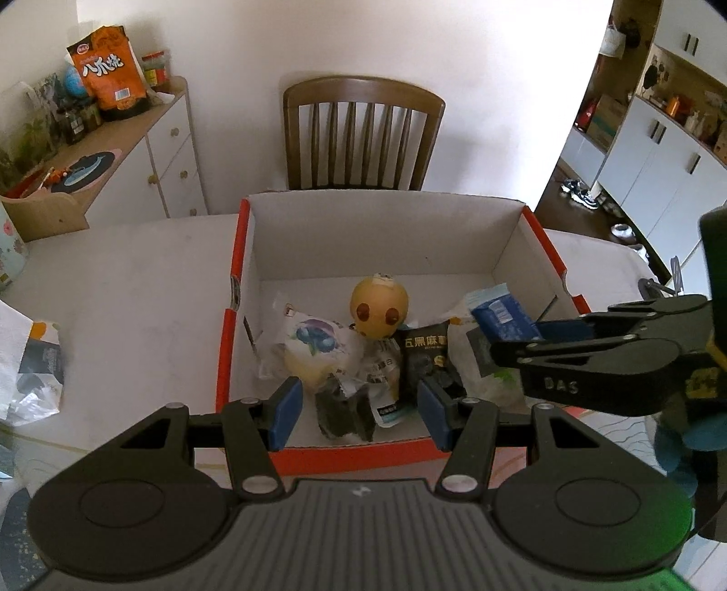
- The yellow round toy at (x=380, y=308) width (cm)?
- 4.6 centimetres.
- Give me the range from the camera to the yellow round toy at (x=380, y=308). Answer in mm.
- 251 millimetres.
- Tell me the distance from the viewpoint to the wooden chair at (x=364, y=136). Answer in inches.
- 37.2 inches.
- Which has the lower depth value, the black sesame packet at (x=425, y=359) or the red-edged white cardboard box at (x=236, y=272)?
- The red-edged white cardboard box.
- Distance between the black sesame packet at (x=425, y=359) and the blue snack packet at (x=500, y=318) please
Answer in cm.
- 6.6 centimetres.
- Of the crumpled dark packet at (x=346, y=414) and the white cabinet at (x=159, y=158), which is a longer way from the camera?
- The white cabinet.
